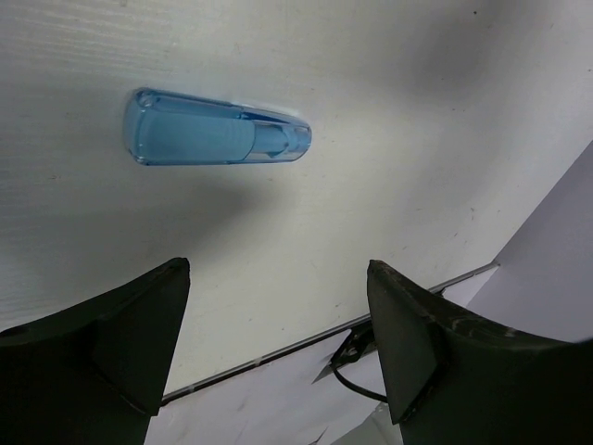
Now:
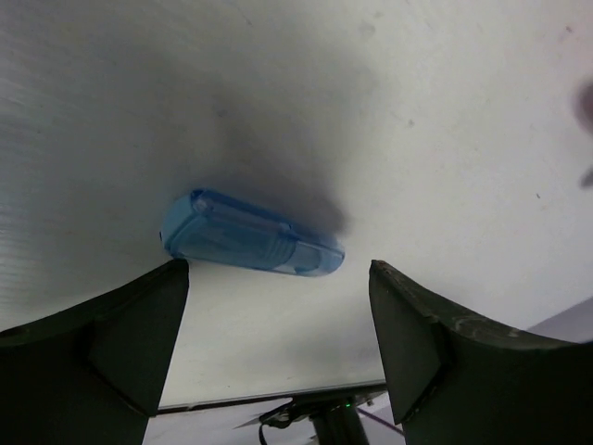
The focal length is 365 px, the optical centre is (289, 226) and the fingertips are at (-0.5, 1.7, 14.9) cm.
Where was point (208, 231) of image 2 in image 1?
[161, 126]
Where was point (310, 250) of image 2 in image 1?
[272, 129]
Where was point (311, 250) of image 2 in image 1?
[273, 129]
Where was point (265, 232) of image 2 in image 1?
[218, 117]
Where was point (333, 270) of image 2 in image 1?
[305, 147]
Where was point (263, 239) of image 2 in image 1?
[219, 126]
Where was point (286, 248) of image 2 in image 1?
[247, 132]
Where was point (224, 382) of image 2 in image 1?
[276, 325]
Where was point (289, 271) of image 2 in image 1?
[263, 158]
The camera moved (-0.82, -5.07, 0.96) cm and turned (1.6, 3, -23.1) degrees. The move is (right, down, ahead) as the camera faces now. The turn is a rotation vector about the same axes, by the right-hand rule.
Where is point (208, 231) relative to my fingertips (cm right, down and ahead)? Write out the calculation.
In image 1: (161, 126)
Lens distortion: small
With the camera's turn undone = (161, 126) rotated by (-1.6, -3, 23.1) degrees = (189, 89)
Shift in y = 89 − 231 = -142 px
Pixels from centre = 89 − 226 = -137 px
Depth = (focal length × move down − pixels from centre × move ahead) / shift = (365 × (-5.07) − (-137) × 0.96) / (-142) = (-1850.55 − (-131.52)) / (-142) = -1719.03 / (-142) = 12.1 cm
Right of the camera = (x − centre x) × depth / focal length = (208 − 289) × 12.1 / 365 = -2.7 cm
Down from the camera = (y − centre y) × depth / focal length = (231 − 226) × 12.1 / 365 = 0.2 cm
From the fingertips = (right, down, depth) − fingertips = (-2.7, 0.2, 12.1) − (-0.5, 1.7, 14.9) = (-2.2, -1.5, -2.8) cm
Is that point where the fingertips would close? no
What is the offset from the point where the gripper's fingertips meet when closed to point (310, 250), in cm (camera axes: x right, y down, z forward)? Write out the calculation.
In image 1: (272, 129)
Lens distortion: small
With the camera's turn undone = (272, 129) rotated by (-1.6, -3, 23.1) degrees = (291, 137)
Shift in y = 137 − 250 = -113 px
Pixels from centre = 137 − 226 = -89 px
Depth = (focal length × move down − pixels from centre × move ahead) / shift = (365 × (-5.07) − (-89) × 0.96) / (-113) = (-1850.55 − (-85.44)) / (-113) = -1765.11 / (-113) = 15.6 cm
Right of the camera = (x − centre x) × depth / focal length = (310 − 289) × 15.6 / 365 = 0.9 cm
Down from the camera = (y − centre y) × depth / focal length = (250 − 226) × 15.6 / 365 = 1.0 cm
From the fingertips = (right, down, depth) − fingertips = (0.9, 1.0, 15.6) − (-0.5, 1.7, 14.9) = (1.4, -0.7, 0.7) cm
Is that point where the fingertips would close? maybe
